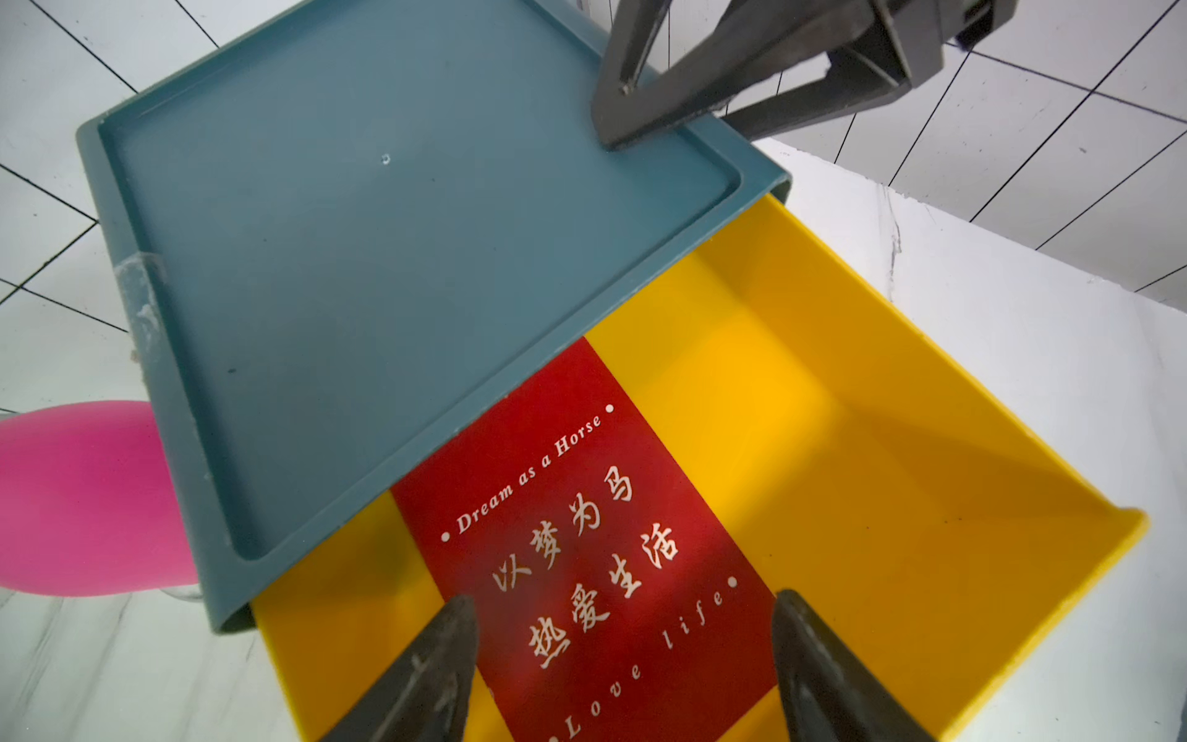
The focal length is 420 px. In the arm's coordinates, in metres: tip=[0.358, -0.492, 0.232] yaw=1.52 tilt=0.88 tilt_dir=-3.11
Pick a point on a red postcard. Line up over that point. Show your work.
Red postcard: pixel (558, 516)
Going straight down, the gripper lands at: (624, 590)
Error right in the image ≈ -0.024 m
Error up in the image ≈ 0.024 m
Image right, in the arm's axes = (cos(yaw), sin(yaw)) = (cos(1.52), sin(1.52)) = (0.051, 0.999)
Image up, in the arm's axes = (-sin(yaw), cos(yaw)) = (-0.999, 0.051)
Move = error right × image right + error up × image up = -0.024 × (0.051, 0.999) + 0.024 × (-0.999, 0.051) = (-0.025, -0.023) m
Goal = tip + move = (0.358, -0.492) + (-0.025, -0.023) = (0.333, -0.515) m
Length of the move = √((-0.025)² + (-0.023)²) = 0.034 m
Lined up before moving (within 0.02 m)? 0.034 ≥ 0.02, so no
